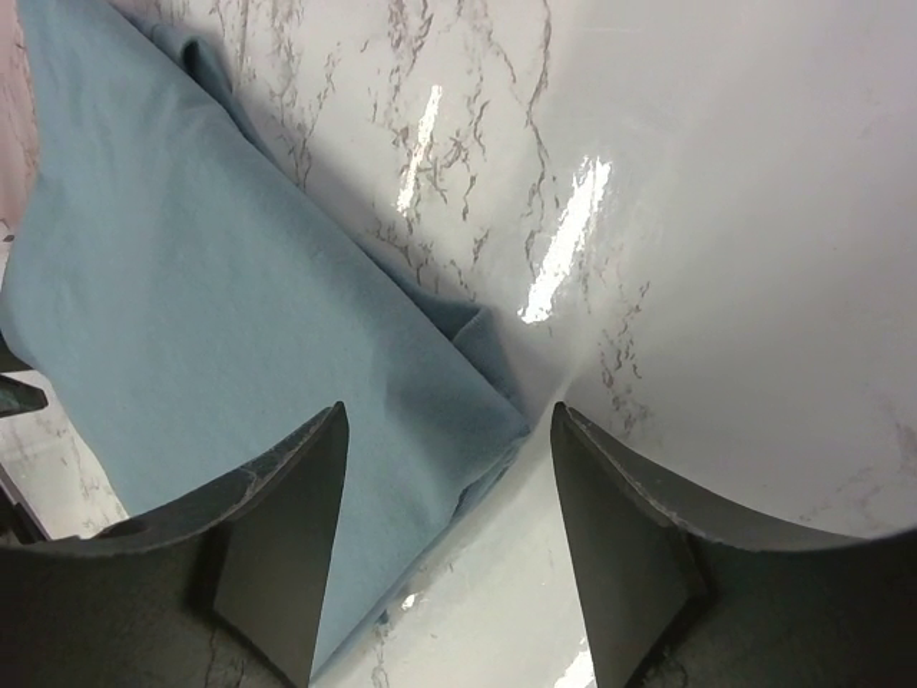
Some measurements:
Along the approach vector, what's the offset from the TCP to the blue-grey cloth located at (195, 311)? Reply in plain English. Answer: Ignoring sideways offset, the blue-grey cloth located at (195, 311) is ahead of the fingertips along the gripper's pointing direction by 6.5 cm.
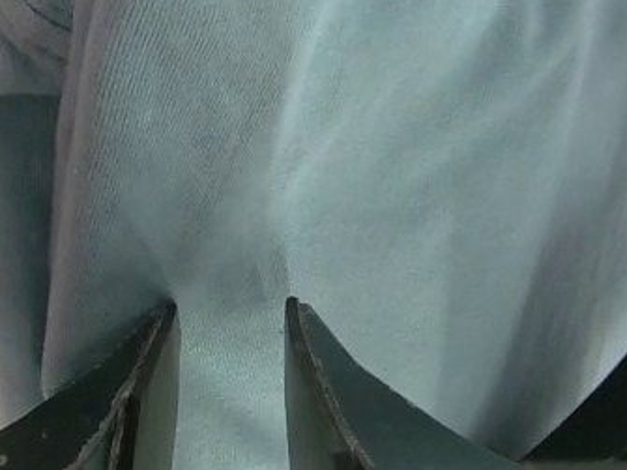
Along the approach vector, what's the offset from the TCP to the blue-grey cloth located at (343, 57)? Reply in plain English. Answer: Ignoring sideways offset, the blue-grey cloth located at (343, 57) is ahead of the fingertips along the gripper's pointing direction by 2.5 cm.
